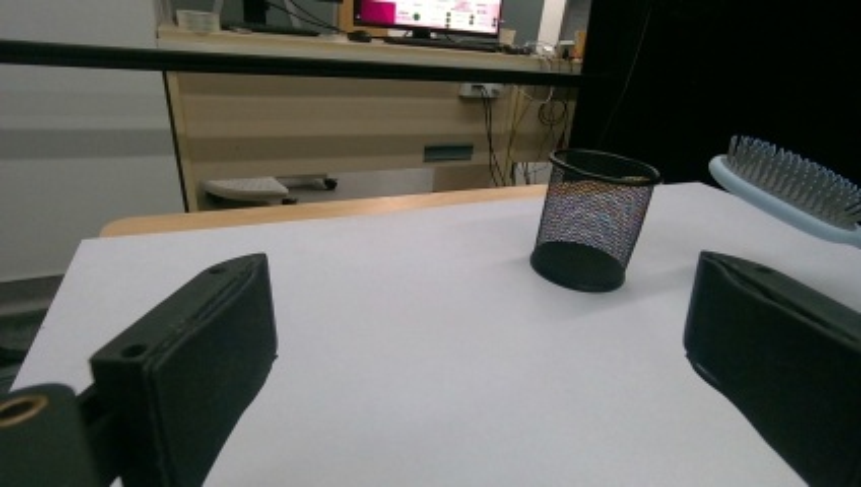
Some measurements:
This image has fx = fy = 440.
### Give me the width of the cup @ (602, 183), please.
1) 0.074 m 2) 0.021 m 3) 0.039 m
1) 0.074 m

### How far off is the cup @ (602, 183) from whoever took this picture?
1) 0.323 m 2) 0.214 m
1) 0.323 m

